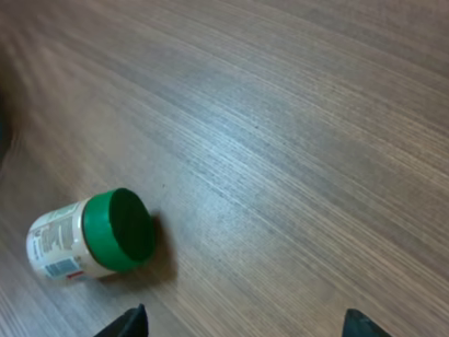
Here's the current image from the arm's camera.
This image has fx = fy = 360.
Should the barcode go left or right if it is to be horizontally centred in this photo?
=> Right
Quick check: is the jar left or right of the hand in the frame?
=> Left
